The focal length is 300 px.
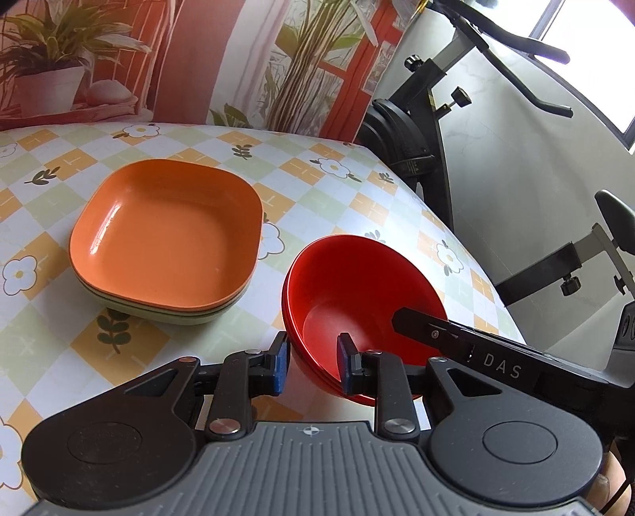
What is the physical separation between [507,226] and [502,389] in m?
0.988

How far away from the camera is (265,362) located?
10.7cm

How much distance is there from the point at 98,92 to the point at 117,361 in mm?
494

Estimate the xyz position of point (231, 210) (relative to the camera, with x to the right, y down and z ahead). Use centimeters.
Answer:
(-7.4, -5.3, 26.5)

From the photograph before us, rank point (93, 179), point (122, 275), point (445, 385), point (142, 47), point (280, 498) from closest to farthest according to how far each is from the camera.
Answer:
point (280, 498) → point (445, 385) → point (122, 275) → point (93, 179) → point (142, 47)

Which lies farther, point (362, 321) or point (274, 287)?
point (274, 287)

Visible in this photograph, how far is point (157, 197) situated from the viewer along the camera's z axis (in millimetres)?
249

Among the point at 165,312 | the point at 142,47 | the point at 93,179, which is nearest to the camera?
the point at 165,312

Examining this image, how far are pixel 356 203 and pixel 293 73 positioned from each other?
35.8 centimetres

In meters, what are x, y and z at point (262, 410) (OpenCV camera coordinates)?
(-0.035, 0.100, 0.191)

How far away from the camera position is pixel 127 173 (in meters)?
0.224

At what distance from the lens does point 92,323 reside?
174 millimetres

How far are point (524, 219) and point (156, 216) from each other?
99.8 cm

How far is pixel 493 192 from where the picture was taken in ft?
2.775

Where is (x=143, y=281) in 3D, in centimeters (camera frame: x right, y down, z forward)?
(-12.8, 1.0, 20.0)

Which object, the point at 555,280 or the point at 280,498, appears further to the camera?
the point at 555,280

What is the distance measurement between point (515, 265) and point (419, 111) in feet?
1.938

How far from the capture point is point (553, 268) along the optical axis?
1.723 ft

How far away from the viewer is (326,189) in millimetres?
413

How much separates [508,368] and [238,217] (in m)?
0.236

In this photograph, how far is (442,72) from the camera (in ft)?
1.989

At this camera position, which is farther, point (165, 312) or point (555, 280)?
point (555, 280)

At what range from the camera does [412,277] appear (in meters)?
0.202
